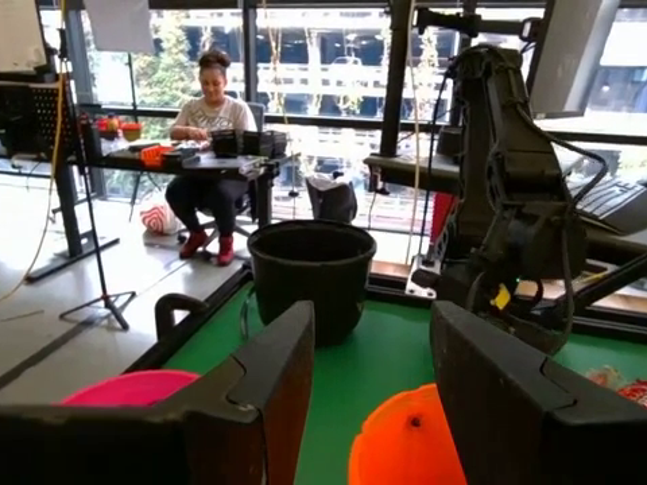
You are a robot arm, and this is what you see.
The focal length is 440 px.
Q: Quick one: depth of the spot at (236, 212)? Round it. Say it as you would aloud.
A: Nine feet.
Q: Given 5 feet, is the spot at (628, 105) nearer the camera than that?
A: No.
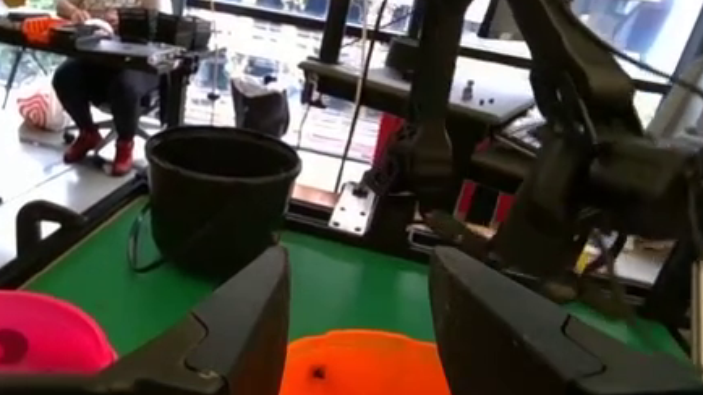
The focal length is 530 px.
Q: Quick one: depth of the spot at (65, 36)? Round it. Say it as you would aloud.
A: Six feet.
Q: Given 0.6 feet, is the spot at (102, 339) nearer the camera than that?
A: No.
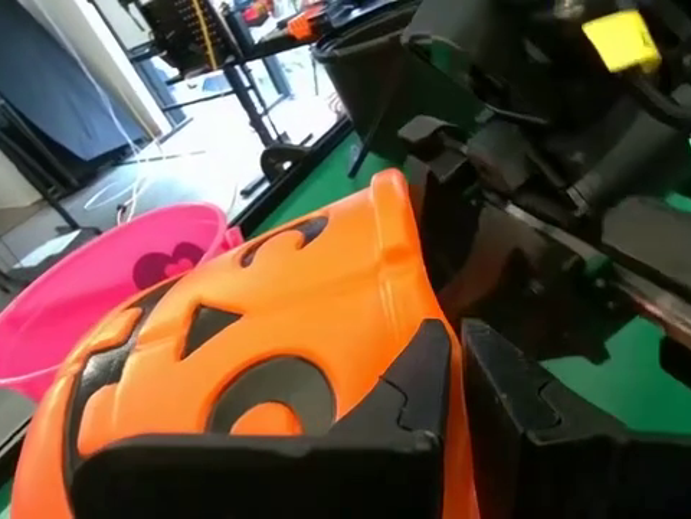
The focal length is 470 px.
Q: Quick one: depth of the spot at (64, 312)? Round it. Say it as you would aloud.
A: One foot.
Q: Given 7.6 feet, is the spot at (295, 107) nearer the camera than that?
A: No.
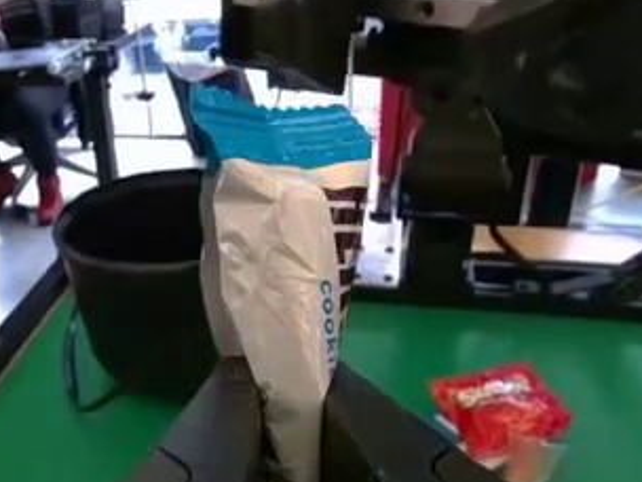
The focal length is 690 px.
Q: Given 3 feet, is the spot at (36, 24) nearer the camera than that?
A: No.
